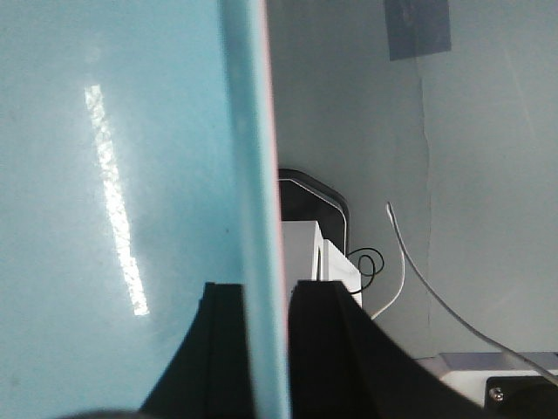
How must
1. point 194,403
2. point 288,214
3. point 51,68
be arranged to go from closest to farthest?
1. point 194,403
2. point 51,68
3. point 288,214

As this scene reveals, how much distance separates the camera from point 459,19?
3.085 ft

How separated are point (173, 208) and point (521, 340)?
45.20 inches

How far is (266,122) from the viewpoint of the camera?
0.086 meters

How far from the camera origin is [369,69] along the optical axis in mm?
953

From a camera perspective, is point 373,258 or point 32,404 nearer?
point 32,404

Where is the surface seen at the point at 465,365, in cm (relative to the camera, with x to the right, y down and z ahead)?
(18.7, 17.0, 43.6)

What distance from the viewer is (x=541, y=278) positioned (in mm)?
1004

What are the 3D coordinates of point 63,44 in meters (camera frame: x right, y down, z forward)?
(-0.097, -0.068, 0.197)

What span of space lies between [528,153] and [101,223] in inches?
39.14

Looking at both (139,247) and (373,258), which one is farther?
(373,258)

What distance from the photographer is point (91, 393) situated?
21.9 cm

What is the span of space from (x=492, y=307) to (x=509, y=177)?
0.301 m

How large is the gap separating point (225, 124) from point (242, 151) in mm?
122

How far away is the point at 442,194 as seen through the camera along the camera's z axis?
0.969m

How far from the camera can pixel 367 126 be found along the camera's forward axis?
96.9 centimetres

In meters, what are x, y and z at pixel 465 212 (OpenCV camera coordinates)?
(0.415, 0.038, 0.966)

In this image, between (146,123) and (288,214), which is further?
(288,214)

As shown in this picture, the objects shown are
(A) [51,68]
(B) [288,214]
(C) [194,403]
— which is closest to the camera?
(C) [194,403]

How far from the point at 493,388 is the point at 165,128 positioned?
39.4 cm

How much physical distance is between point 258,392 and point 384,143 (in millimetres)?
937

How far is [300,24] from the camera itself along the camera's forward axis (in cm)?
98.3

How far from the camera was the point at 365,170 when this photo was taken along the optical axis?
0.976 meters
